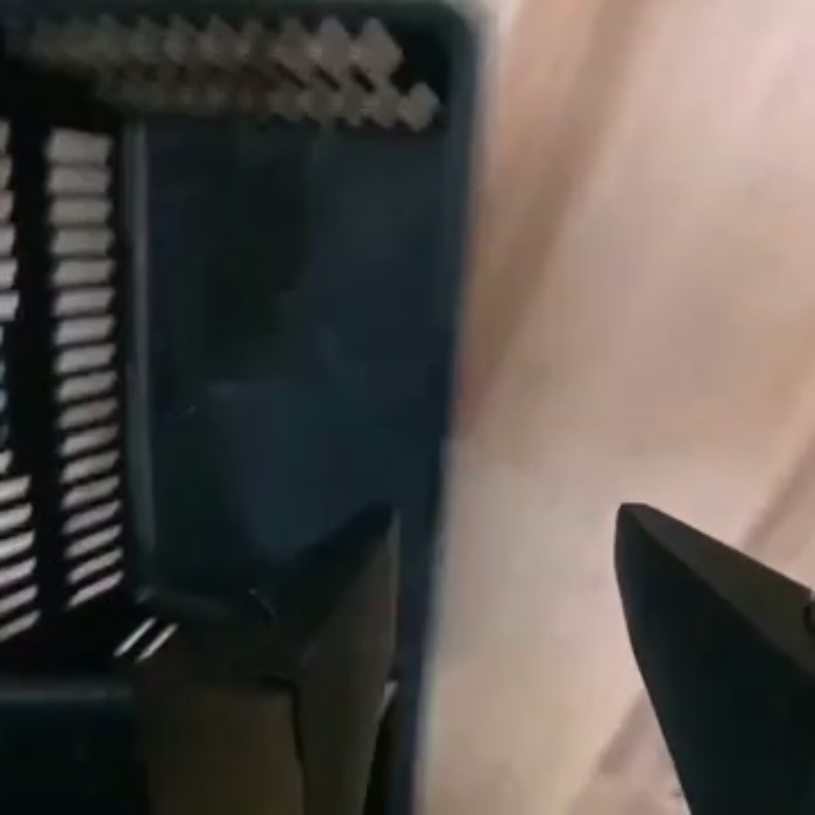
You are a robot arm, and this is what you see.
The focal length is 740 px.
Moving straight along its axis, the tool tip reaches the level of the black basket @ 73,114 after 7.2 cm.
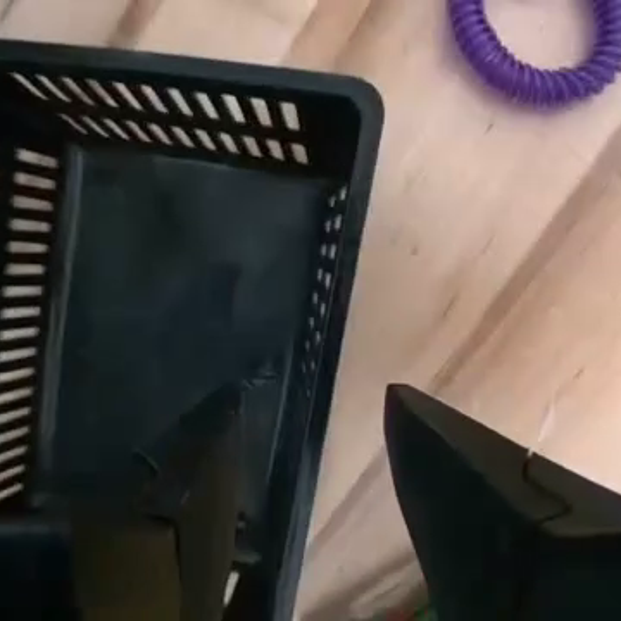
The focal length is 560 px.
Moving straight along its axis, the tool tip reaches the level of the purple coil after 6.7 cm.
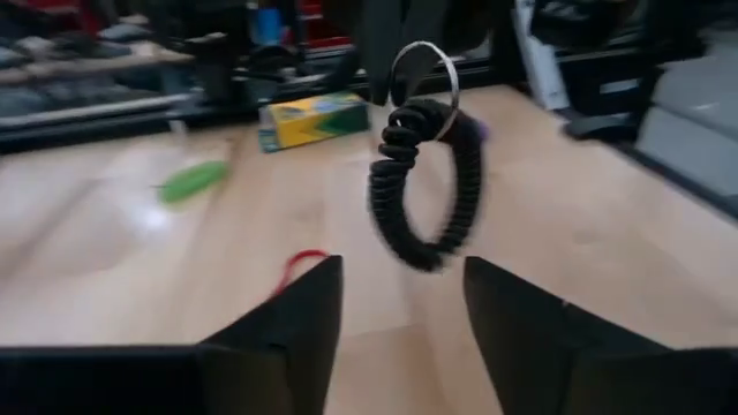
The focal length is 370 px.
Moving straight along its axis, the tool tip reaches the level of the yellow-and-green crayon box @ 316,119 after 28.9 cm.
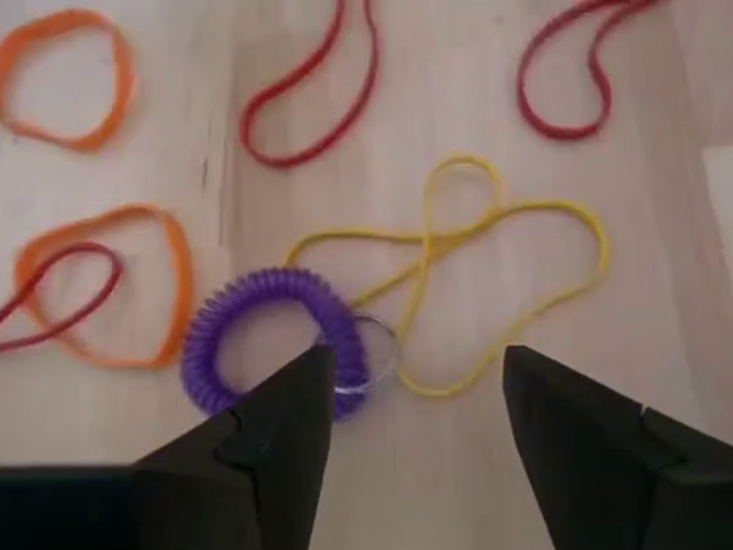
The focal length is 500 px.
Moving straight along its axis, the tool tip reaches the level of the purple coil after 4.1 cm.
